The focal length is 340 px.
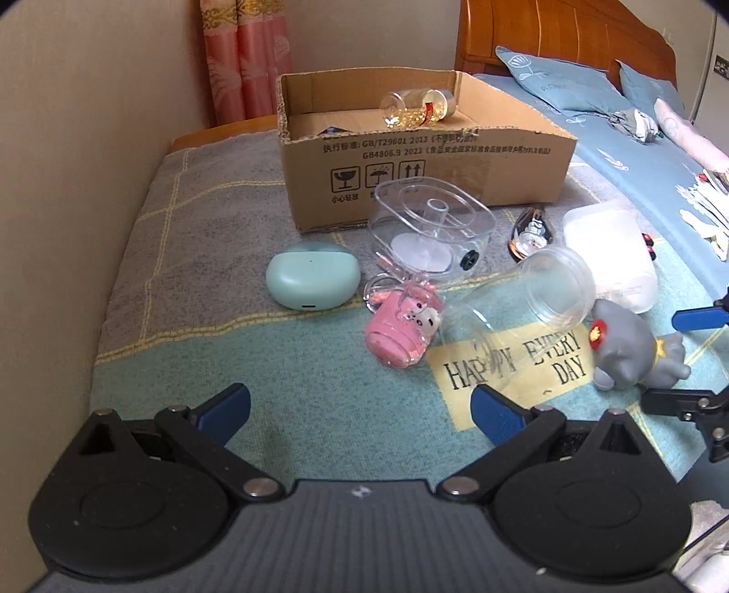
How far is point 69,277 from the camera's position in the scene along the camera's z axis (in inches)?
6.72

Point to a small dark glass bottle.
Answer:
[531,232]

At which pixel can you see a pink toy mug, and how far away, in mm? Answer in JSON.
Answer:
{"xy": [403, 326], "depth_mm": 177}

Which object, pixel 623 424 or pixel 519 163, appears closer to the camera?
pixel 623 424

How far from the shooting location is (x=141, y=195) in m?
0.31

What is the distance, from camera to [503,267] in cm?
23.7

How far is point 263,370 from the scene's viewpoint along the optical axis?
0.18 m

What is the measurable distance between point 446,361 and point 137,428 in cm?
15.9

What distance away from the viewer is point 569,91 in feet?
2.94

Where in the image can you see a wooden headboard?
[546,36]

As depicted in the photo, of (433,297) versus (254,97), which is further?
(254,97)

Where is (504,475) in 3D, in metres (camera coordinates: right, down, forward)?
(0.030, 0.035, 0.060)

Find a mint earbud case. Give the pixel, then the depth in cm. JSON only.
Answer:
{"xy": [312, 281], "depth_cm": 20.1}

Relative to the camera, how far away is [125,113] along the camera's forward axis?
0.835ft

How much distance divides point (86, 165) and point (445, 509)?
31.7 cm

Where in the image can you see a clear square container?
[433,227]

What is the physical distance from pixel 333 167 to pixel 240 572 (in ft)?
0.72

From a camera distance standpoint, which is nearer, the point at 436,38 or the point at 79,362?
the point at 79,362

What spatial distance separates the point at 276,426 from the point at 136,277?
0.17 m

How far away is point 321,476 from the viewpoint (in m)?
0.15

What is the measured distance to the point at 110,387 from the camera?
175 millimetres

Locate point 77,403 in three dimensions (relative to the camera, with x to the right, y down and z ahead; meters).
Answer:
(-0.182, 0.062, 0.155)

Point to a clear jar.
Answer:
(523, 303)
